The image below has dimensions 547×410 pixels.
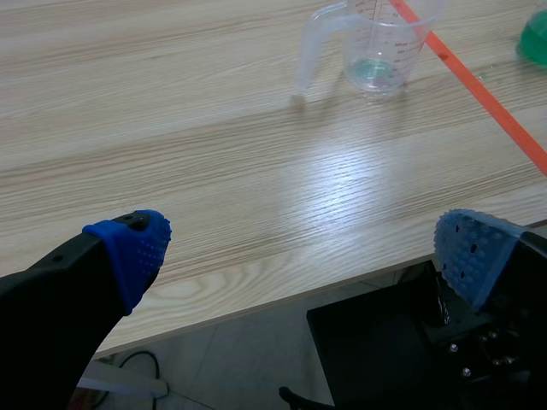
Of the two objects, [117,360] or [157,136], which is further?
[117,360]

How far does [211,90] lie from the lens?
378mm

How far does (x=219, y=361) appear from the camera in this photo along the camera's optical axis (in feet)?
2.779

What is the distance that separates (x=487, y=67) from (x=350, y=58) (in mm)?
170

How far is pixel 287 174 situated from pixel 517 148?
225 millimetres

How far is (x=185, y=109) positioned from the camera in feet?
1.192

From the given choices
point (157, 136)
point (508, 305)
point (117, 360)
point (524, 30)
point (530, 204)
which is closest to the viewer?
point (508, 305)

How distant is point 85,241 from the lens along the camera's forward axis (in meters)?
0.082

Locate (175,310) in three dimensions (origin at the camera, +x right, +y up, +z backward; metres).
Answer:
(-0.076, -0.075, -0.254)

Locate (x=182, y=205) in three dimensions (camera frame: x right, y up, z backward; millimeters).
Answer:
(-84, 6, -302)

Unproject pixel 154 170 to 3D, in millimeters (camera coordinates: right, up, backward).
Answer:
(-117, 40, -323)

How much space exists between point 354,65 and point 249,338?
0.727 metres

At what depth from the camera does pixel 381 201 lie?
0.973 ft

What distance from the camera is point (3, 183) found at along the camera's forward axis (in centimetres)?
32.1

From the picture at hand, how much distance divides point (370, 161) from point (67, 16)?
467 millimetres

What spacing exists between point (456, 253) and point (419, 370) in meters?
0.393

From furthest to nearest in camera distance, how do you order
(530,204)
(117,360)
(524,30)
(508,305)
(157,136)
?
(117,360)
(524,30)
(157,136)
(530,204)
(508,305)

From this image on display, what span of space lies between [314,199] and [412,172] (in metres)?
0.097

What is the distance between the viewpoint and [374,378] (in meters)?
0.425

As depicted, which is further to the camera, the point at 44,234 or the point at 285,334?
the point at 285,334

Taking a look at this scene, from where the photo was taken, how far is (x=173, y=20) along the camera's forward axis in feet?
1.485

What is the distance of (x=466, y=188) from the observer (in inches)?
11.85

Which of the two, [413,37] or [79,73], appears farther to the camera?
[79,73]
